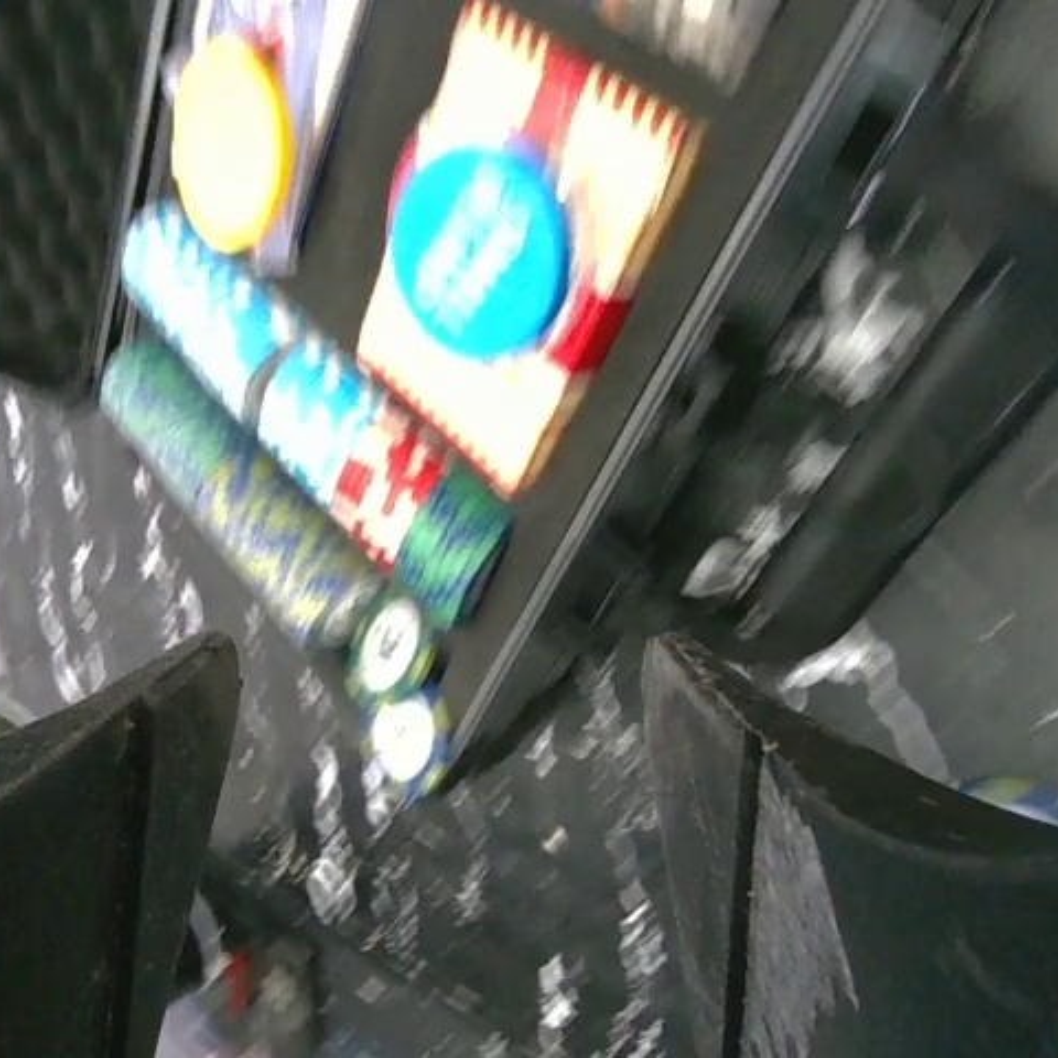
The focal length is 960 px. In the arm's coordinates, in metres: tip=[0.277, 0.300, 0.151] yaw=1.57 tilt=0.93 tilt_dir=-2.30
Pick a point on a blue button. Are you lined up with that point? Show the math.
Blue button: at (479, 221)
Going straight down, the gripper lands at: (793, 503)
Offset right in the picture ~ -0.050 m
Offset up in the picture ~ 0.065 m
Picture right, in the arm's axes = (cos(yaw), sin(yaw)) = (cos(1.57), sin(1.57)) = (0.001, 1.000)
Picture up, in the arm's axes = (-sin(yaw), cos(yaw)) = (-1.000, 0.001)
Move = offset right * picture right + offset up * picture up = -0.050 * (0.001, 1.000) + 0.065 * (-1.000, 0.001) = (-0.065, -0.050) m
Target = tip + move = (0.277, 0.300) + (-0.065, -0.050) = (0.212, 0.250) m
Length of the move = sqrt((-0.065)**2 + (-0.050)**2) = 0.082 m
Lined up (within 0.02 m)? 0.082 >= 0.02, so no
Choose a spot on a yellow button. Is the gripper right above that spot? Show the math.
Yellow button: at (232, 122)
Going straight down, the gripper lands at: (793, 503)
Offset right in the picture ~ -0.141 m
Offset up in the picture ~ 0.092 m
Picture right, in the arm's axes = (cos(yaw), sin(yaw)) = (cos(1.57), sin(1.57)) = (0.001, 1.000)
Picture up, in the arm's axes = (-sin(yaw), cos(yaw)) = (-1.000, 0.001)
Move = offset right * picture right + offset up * picture up = -0.141 * (0.001, 1.000) + 0.092 * (-1.000, 0.001) = (-0.092, -0.141) m
Target = tip + move = (0.277, 0.300) + (-0.092, -0.141) = (0.185, 0.159) m
Length of the move = sqrt((-0.092)**2 + (-0.141)**2) = 0.168 m
Lined up (within 0.02 m)? 0.168 >= 0.02, so no
